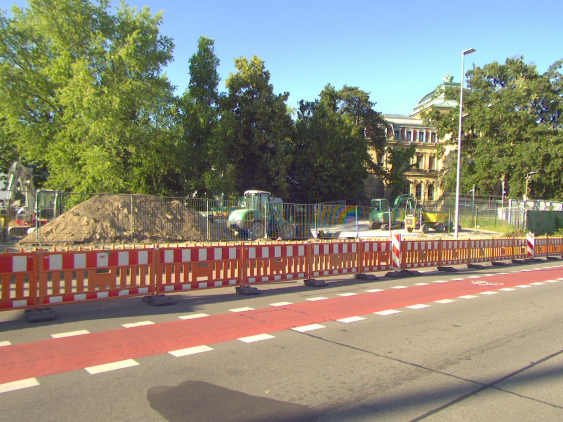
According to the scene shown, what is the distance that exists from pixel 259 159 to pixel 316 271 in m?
34.2

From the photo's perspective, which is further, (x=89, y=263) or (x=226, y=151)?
(x=226, y=151)

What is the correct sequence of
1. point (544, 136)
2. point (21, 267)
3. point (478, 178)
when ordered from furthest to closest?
point (478, 178) > point (544, 136) > point (21, 267)

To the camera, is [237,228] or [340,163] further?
[340,163]

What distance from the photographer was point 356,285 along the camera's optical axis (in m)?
10.7

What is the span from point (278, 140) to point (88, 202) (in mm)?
28025

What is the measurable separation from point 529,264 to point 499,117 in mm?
48290

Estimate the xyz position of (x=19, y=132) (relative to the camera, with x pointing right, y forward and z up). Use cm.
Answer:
(-2203, 3463, 637)

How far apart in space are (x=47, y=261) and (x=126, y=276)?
3.63 m

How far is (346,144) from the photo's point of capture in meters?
45.8

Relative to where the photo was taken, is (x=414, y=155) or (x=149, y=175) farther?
(x=414, y=155)

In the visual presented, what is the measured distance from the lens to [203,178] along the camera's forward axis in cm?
4000

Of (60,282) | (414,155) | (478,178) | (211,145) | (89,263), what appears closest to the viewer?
(89,263)

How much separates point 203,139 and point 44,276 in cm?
3183

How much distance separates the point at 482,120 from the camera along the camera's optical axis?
57468 millimetres

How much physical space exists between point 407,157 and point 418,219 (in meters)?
43.8

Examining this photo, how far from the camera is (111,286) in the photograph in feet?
30.4

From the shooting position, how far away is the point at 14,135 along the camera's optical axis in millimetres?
39059

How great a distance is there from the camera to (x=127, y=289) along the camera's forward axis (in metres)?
7.96

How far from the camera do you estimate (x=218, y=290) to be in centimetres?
965

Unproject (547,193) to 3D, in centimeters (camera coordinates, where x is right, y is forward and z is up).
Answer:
(3220, 5422, 204)

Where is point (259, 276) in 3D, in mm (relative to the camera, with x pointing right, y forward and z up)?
(-524, 10145, -1508)

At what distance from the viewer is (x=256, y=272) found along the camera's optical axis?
1222cm
